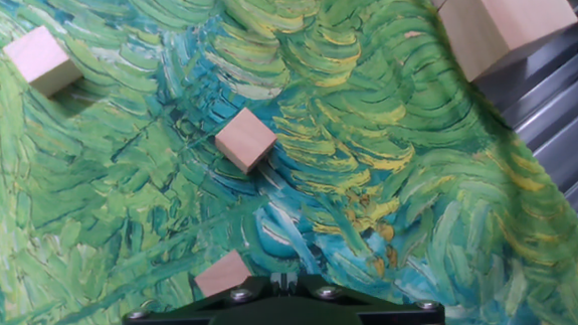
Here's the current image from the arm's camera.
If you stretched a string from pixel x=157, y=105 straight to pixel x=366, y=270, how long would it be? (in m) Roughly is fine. 0.19
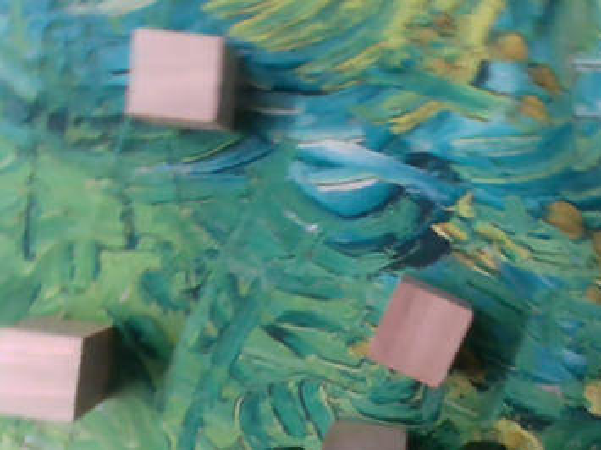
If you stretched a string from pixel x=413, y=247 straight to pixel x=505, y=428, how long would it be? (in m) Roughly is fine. 0.08
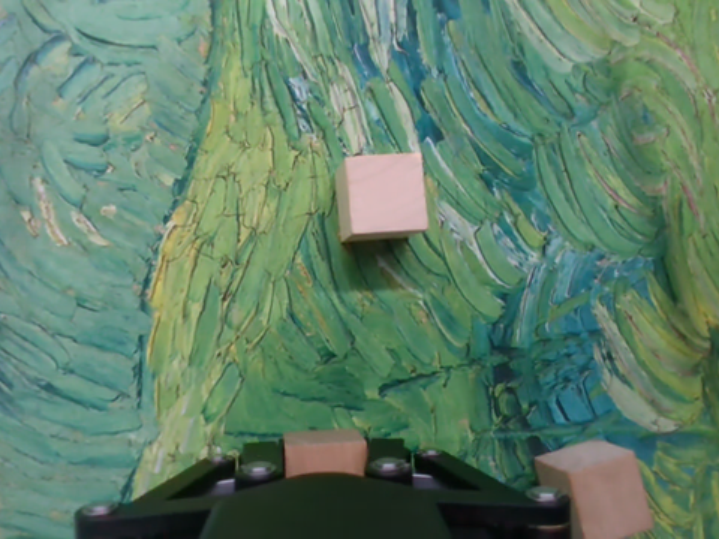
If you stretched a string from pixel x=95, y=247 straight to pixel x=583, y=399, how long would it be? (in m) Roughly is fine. 0.21
